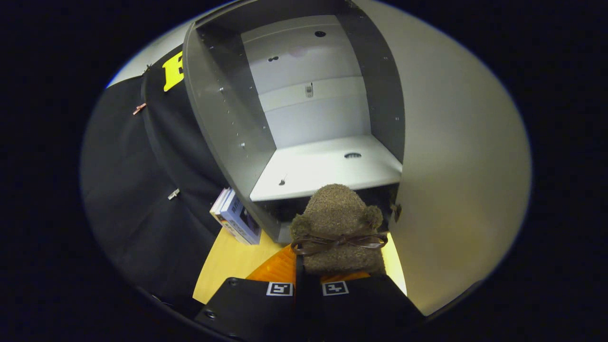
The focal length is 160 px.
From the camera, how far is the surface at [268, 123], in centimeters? 49.9 centimeters.
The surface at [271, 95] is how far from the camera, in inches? 17.1 inches.
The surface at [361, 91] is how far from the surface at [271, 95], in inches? 11.4 inches.
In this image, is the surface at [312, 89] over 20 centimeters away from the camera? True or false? True.
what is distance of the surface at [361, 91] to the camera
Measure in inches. 16.0 inches.
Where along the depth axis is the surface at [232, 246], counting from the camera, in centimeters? 56.7 centimeters.
